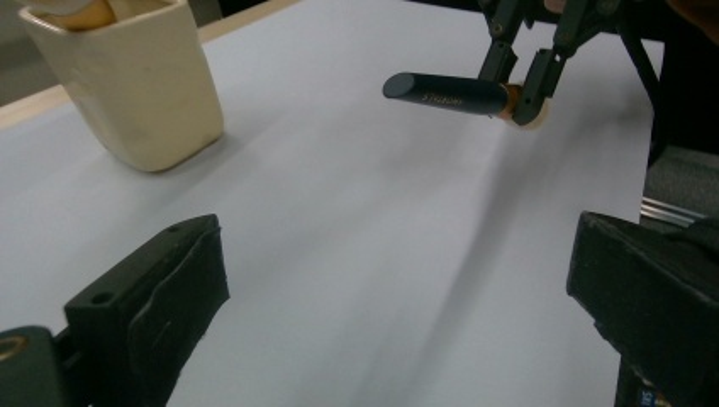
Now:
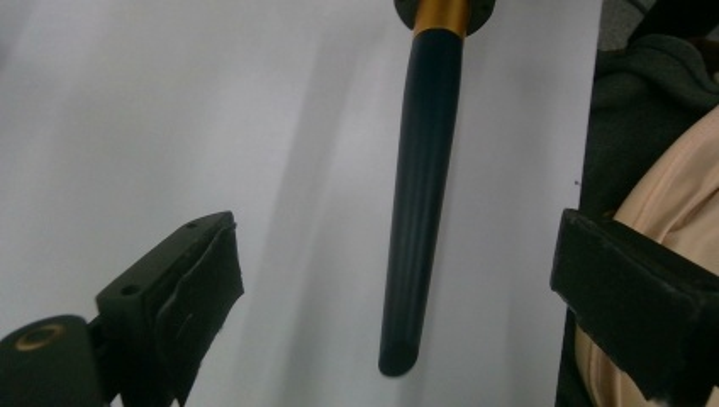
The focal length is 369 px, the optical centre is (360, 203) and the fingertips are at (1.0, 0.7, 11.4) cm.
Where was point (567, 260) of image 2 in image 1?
[584, 264]
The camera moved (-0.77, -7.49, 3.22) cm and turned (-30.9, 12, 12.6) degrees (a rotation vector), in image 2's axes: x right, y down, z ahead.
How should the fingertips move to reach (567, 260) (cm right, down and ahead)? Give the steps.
Same point in image 1: (584, 264)
Lens distortion: small
With the camera's turn undone = (584, 264) rotated by (30.9, -12, -12.6) degrees = (488, 19)
Parallax in y = 19 - 260 = -241 px
Pixels from centre = 19 - 203 = -184 px
Depth = (focal length · move down - pixels from centre · move ahead) / parallax = (369 · (-7.49) - (-184) · 3.22) / (-241) = (-2763.81 - (-592.48)) / (-241) = -2171.33 / (-241) = 9.0 cm
Right of the camera = (x - centre x) · depth / focal length = (567 - 360) · 9.0 / 369 = 5.0 cm
Down from the camera = (y - centre y) · depth / focal length = (260 - 203) · 9.0 / 369 = 1.4 cm
From the fingertips = (right, down, depth) - fingertips = (5.0, 1.4, 9.0) - (1.0, 0.7, 11.4) = (4.0, 0.7, -2.4) cm
If I closed now, would that point be between the fingertips? maybe
